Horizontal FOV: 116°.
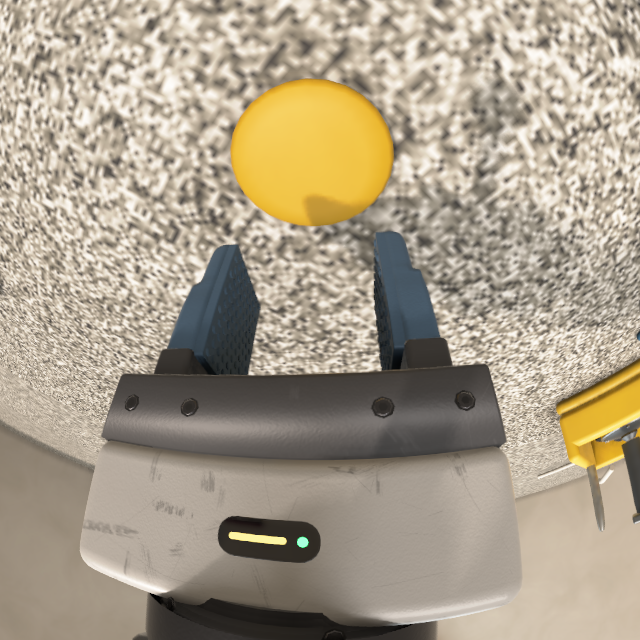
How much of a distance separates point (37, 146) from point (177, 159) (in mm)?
119

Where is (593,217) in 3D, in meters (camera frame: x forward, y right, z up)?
(0.165, 0.205, 0.077)

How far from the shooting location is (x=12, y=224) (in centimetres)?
18.1

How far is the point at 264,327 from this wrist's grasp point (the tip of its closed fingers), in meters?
0.16

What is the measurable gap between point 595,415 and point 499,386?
0.658ft

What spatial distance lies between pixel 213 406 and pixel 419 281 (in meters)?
0.07

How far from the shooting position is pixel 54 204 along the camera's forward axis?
173mm

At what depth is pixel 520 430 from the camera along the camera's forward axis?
0.51 meters

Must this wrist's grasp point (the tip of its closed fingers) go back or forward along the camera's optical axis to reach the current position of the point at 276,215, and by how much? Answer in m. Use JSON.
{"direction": "forward", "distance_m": 0.050}

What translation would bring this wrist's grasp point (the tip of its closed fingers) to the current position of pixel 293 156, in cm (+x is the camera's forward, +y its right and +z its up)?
(1.7, -1.0, 6.4)

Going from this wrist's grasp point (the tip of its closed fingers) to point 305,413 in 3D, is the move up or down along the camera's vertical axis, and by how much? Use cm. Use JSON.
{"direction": "down", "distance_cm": 3.9}

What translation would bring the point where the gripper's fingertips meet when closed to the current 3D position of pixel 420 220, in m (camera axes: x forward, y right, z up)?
(0.059, 0.068, 0.044)

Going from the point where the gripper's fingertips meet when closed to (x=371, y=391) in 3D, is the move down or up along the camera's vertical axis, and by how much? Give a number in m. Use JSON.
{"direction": "down", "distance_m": 0.035}

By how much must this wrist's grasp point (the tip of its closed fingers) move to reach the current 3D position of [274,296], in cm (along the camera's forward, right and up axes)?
(12.0, -3.3, -0.1)

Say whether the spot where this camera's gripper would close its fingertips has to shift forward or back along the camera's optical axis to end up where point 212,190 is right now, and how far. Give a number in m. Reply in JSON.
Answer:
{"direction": "forward", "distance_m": 0.047}

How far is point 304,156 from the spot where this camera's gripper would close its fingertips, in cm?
6.6

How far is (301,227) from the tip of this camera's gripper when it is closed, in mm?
80

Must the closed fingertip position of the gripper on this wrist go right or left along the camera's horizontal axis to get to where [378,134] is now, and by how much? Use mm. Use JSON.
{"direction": "right", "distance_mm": 33}

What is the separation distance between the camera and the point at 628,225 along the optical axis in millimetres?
162

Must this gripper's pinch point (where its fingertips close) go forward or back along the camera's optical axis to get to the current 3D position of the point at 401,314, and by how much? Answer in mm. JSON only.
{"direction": "back", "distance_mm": 44}
